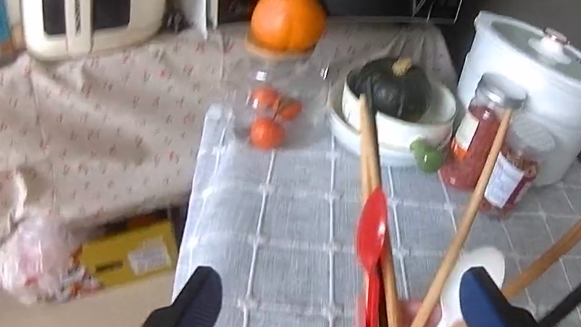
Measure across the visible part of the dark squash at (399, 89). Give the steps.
Real size: about 9.4 cm
Edges: (364, 64), (426, 108)
Size in the image = sqrt((426 - 364)^2 + (108 - 64)^2) = 76 px
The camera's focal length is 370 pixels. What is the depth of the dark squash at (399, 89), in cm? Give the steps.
Distance = focal length * real size / size in the image = 370 * 9.4 / 76 = 45.8 cm
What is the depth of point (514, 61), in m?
0.382
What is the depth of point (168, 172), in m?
0.537
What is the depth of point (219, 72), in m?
0.505
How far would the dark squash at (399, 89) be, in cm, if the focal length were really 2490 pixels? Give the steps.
Distance = focal length * real size / size in the image = 2490 * 9.4 / 76 = 308.0 cm
